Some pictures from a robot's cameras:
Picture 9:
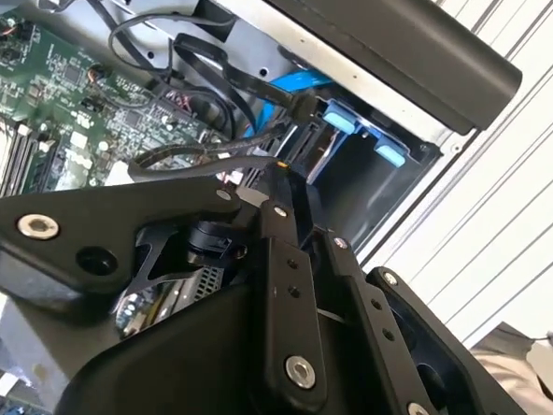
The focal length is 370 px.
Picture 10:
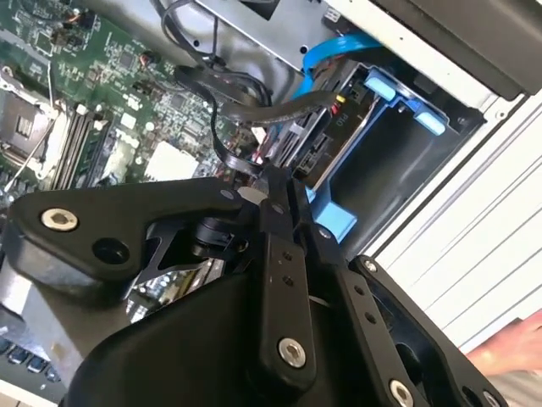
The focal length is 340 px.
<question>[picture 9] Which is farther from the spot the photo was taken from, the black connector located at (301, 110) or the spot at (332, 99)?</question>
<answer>The spot at (332, 99).</answer>
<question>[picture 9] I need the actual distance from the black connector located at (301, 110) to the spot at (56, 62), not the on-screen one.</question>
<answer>~261 millimeters.</answer>
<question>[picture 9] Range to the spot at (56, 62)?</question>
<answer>~308 millimeters.</answer>
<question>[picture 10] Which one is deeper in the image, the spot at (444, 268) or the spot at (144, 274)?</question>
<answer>The spot at (444, 268).</answer>
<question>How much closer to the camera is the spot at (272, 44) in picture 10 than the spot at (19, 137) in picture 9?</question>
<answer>105 millimeters.</answer>
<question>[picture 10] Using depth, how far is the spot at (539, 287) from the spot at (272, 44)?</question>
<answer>~400 millimeters.</answer>
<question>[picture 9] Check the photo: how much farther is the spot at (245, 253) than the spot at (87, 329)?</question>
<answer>~42 millimeters.</answer>
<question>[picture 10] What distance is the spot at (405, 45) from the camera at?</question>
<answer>~151 millimeters.</answer>
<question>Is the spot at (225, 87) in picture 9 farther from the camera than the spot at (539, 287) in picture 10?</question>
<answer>No.</answer>
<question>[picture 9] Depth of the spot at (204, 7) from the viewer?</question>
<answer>~215 millimeters.</answer>
